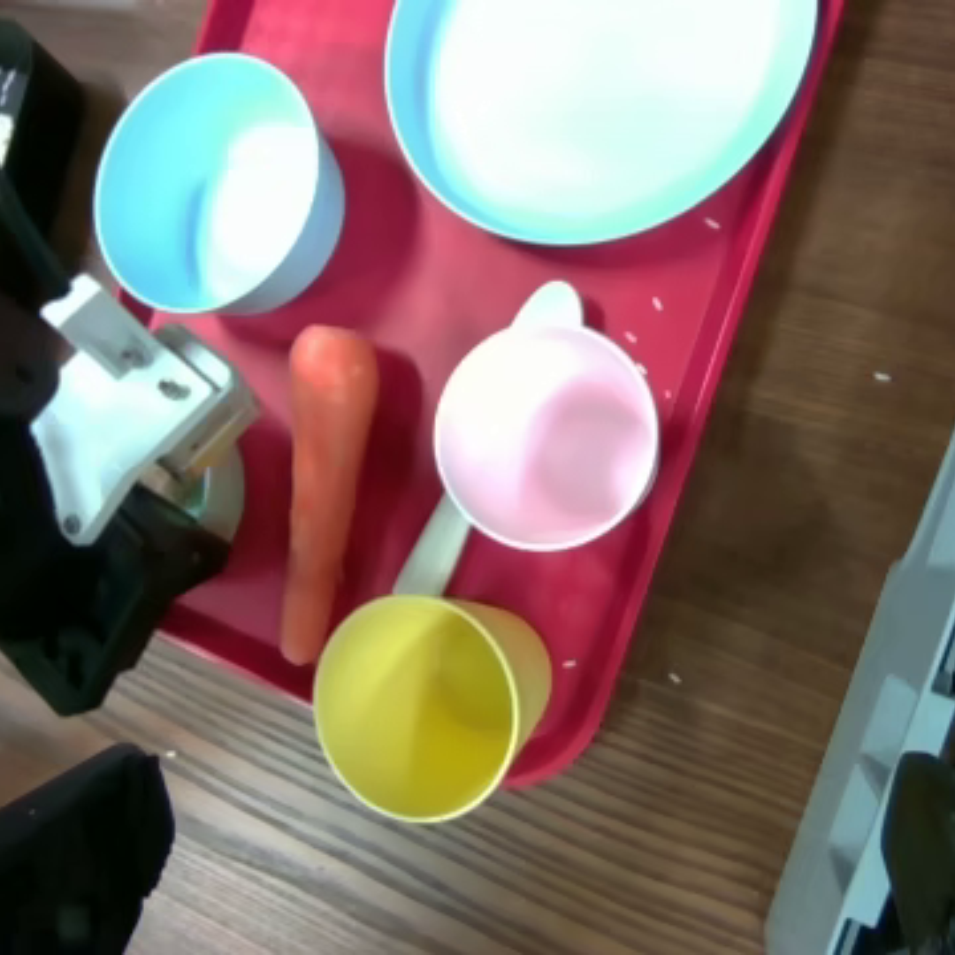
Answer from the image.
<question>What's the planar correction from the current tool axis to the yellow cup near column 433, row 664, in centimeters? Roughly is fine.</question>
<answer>4 centimeters to the left, 14 centimeters down.</answer>
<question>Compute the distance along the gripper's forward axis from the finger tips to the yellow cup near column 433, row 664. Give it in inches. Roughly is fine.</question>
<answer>~9 inches.</answer>
